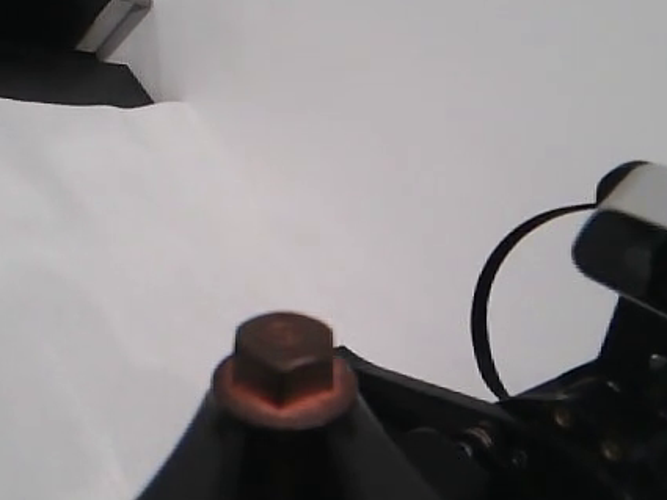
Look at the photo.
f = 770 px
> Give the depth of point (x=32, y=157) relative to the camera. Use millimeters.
The camera is 557 mm from point (x=32, y=157).
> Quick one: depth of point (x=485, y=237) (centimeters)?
Around 68.2 cm.
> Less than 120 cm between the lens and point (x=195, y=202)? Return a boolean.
True
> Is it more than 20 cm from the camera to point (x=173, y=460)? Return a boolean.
False
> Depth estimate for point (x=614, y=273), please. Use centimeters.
About 18.9 cm.
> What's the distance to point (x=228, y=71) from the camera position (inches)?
Looks like 29.7 in.
